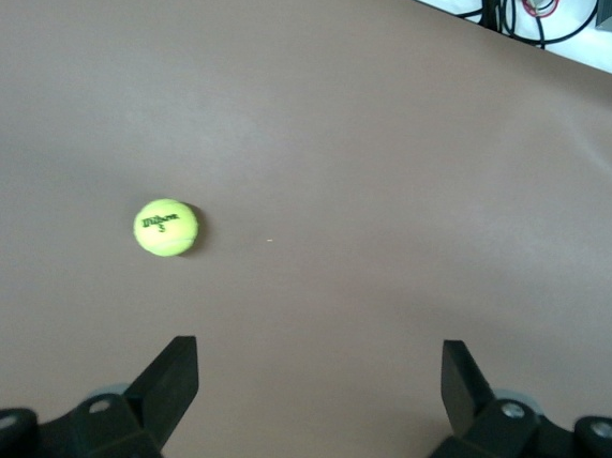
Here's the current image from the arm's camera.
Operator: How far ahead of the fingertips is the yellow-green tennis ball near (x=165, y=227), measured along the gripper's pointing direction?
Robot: 31.5 cm
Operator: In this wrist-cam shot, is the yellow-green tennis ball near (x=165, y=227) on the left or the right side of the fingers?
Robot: Left
